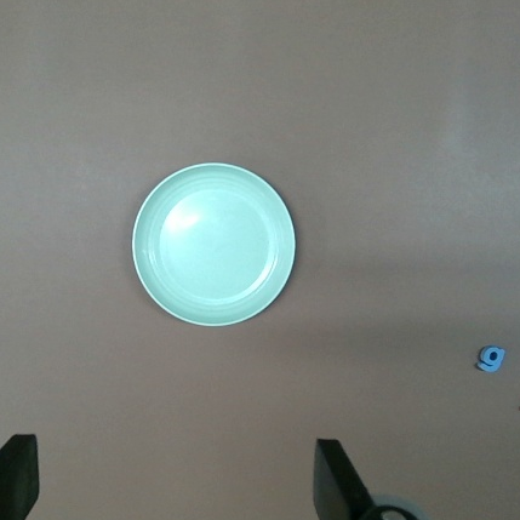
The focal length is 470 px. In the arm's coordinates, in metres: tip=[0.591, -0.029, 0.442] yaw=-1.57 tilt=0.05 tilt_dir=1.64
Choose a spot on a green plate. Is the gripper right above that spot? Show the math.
Green plate: pixel (212, 229)
Spot straight below the gripper: (217, 300)
Gap right in the picture ~ -0.005 m
Gap up in the picture ~ 0.091 m
Picture right, in the arm's axes = (cos(yaw), sin(yaw)) = (cos(-1.57), sin(-1.57)) = (0.001, -1.000)
Picture up, in the arm's axes = (-sin(yaw), cos(yaw)) = (1.000, 0.001)
Move = gap right * picture right + gap up * picture up = -0.005 * (0.001, -1.000) + 0.091 * (1.000, 0.001) = (0.091, 0.005) m
New position = tip + move = (0.591, -0.029) + (0.091, 0.005) = (0.682, -0.024) m
Length of the move = sqrt(0.091**2 + 0.005**2) = 0.091 m
Lined up (within 0.02 m)? 0.091 >= 0.02, so no
